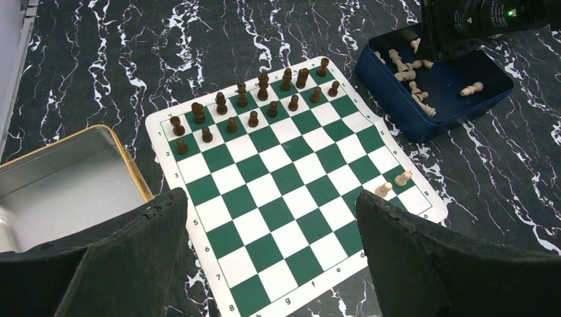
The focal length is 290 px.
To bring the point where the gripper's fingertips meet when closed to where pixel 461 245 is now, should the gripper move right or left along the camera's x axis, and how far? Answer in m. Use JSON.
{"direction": "right", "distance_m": 0.052}

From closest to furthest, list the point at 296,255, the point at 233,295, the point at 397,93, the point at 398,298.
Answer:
the point at 398,298
the point at 233,295
the point at 296,255
the point at 397,93

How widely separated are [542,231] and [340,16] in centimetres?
49.6

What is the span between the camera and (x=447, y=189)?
1.372ft

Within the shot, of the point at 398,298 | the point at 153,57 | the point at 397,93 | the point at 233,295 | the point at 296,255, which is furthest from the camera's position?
the point at 153,57

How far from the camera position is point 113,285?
8.1 centimetres

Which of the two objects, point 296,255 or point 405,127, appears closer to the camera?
point 296,255

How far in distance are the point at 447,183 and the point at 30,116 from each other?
2.054 ft

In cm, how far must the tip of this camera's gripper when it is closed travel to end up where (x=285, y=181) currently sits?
25.3

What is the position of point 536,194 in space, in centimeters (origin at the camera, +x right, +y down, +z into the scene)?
(39.4, 5.0, 42.7)

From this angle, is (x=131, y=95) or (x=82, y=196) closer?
(x=82, y=196)

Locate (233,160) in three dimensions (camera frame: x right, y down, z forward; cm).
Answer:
(-5.9, -0.1, 41.0)

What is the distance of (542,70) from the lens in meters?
0.551

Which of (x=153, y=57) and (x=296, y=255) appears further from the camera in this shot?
(x=153, y=57)

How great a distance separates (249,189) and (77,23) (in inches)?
17.57

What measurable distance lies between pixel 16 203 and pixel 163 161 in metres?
0.186

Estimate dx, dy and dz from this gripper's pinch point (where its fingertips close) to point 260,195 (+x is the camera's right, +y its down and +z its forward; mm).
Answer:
(-17, 29, 240)

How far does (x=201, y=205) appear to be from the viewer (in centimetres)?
37.8

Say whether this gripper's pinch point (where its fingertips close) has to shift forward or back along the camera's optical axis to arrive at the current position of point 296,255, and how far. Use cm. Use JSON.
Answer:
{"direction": "forward", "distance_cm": 21.0}

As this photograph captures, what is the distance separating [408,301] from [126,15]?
2.064ft

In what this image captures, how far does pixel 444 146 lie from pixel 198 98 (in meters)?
0.399

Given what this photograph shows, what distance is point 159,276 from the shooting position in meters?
0.113

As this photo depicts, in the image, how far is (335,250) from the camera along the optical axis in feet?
1.199

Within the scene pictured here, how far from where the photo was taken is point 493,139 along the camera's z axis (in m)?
0.466

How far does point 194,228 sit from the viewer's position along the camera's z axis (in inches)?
14.31

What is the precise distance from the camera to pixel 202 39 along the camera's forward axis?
51.6cm

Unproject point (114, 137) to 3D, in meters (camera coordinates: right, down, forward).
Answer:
(-0.200, -0.029, 0.353)
